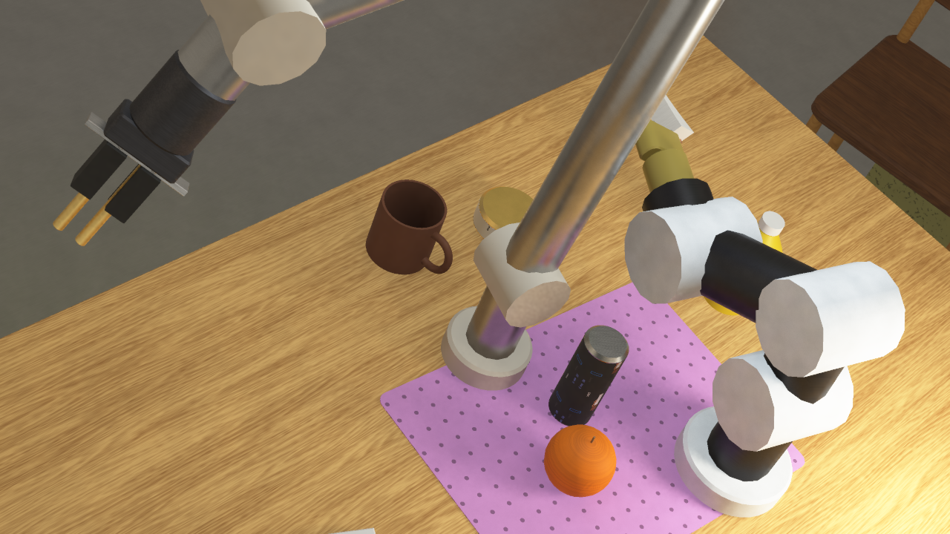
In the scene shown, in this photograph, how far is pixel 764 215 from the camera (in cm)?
188.4

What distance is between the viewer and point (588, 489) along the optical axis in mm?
1666

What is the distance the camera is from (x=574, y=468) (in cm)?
165.6

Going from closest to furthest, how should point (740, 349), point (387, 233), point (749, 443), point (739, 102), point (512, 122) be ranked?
point (749, 443)
point (387, 233)
point (740, 349)
point (512, 122)
point (739, 102)

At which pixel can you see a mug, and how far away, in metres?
(404, 240), 1.806 metres

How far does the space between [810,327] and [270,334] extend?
606 millimetres

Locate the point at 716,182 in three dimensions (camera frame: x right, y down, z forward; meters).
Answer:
(0.339, -0.118, 2.134)

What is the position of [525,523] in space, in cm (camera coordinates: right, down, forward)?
(5.6, 28.2, 166.5)

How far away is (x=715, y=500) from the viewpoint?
68.42 inches

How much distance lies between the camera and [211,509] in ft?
5.139

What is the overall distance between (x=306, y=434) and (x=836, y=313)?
1.901ft

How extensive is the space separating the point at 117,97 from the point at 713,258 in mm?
1916

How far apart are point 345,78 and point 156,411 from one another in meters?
1.939

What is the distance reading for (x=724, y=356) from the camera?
1.919 metres

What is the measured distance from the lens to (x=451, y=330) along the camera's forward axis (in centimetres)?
176.9

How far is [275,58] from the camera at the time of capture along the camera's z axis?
121.4 centimetres

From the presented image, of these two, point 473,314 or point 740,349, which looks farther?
point 740,349

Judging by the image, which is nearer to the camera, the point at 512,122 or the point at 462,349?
the point at 462,349
